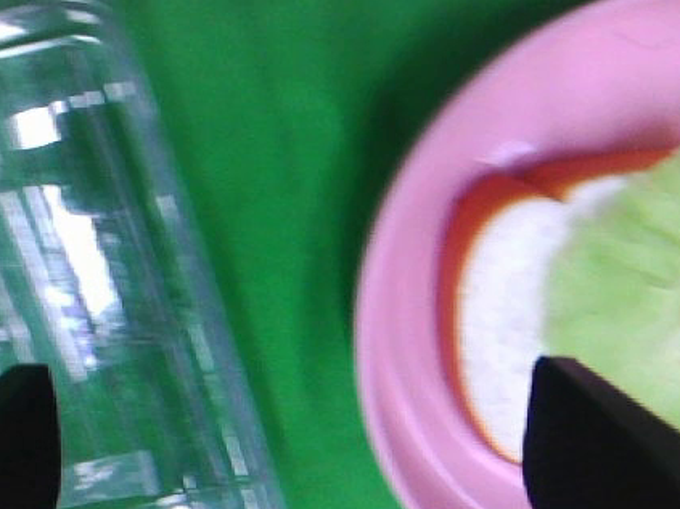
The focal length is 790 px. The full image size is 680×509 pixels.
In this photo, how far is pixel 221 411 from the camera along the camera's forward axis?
25.9cm

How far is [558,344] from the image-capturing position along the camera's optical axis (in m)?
0.25

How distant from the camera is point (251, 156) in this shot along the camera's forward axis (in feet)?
0.78

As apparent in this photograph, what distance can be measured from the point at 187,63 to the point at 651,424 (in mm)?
169

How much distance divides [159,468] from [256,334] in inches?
2.13

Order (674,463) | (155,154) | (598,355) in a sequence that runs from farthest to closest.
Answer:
(598,355)
(155,154)
(674,463)

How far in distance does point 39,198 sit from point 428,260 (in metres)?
0.12

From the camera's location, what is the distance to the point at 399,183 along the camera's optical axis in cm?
22.0

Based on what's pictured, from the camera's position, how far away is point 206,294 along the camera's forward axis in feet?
0.81

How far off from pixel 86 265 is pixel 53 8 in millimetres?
75

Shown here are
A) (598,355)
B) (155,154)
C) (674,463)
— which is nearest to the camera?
(674,463)

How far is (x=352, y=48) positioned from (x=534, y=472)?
150 millimetres

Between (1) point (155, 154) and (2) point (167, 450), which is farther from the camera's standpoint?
(2) point (167, 450)

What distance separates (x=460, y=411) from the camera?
10.52 inches

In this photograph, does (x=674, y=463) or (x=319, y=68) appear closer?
(x=674, y=463)

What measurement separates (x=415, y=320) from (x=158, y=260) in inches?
3.28

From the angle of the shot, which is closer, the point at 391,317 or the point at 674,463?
the point at 674,463

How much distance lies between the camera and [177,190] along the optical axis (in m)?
0.24

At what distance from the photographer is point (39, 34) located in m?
0.21

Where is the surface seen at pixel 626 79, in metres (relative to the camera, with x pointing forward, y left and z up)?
(0.250, -0.088, 0.054)

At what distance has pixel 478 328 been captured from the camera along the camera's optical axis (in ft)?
0.81

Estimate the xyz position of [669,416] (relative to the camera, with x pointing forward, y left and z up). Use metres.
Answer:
(0.266, -0.104, -0.051)

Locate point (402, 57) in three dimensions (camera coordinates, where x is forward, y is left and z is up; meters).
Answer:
(0.240, -0.019, 0.060)
